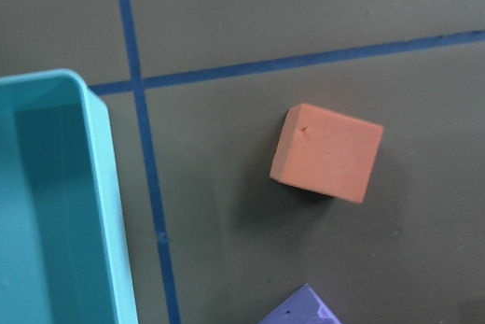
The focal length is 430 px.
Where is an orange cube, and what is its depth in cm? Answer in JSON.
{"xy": [326, 152], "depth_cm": 32.1}
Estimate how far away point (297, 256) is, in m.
0.385
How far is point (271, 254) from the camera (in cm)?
38.5
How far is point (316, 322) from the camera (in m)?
0.327
